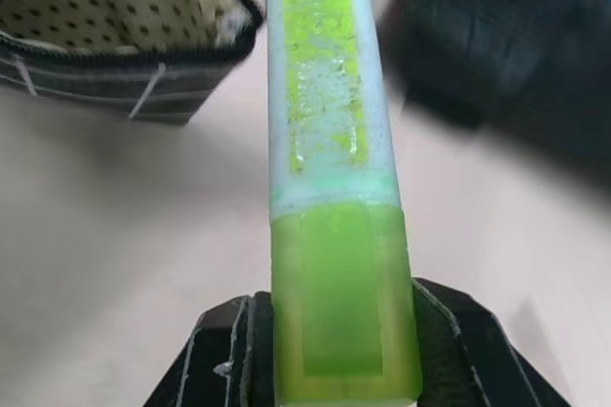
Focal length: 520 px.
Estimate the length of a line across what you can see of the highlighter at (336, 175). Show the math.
True size ≈ 2.4 cm
Edges: (271, 179), (395, 172)
Apparent size = sqrt((395 - 271)^2 + (179 - 172)^2) = 124 px
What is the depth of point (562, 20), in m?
0.30
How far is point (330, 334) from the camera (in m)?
0.08
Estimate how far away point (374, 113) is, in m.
0.10
